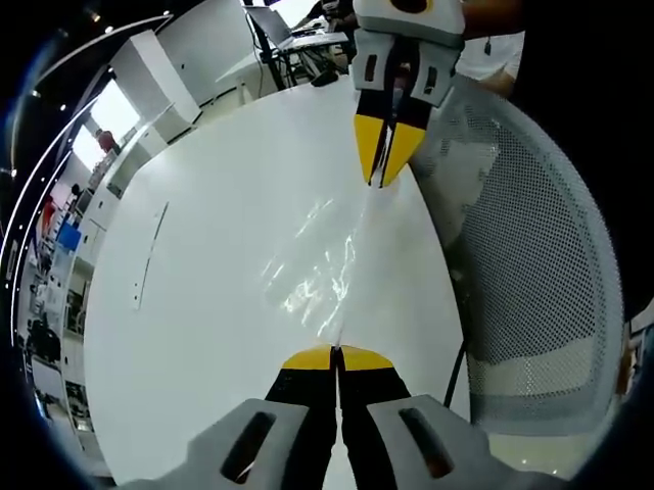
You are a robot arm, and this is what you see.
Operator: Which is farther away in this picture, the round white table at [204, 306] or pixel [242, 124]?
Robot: Pixel [242, 124] is deeper.
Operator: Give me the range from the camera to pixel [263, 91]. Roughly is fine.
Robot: Estimated at 180 centimetres.
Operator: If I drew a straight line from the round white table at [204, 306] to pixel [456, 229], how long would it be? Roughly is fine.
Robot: Straight line: 38 centimetres.
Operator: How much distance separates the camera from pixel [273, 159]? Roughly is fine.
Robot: The camera is 40 centimetres from pixel [273, 159].
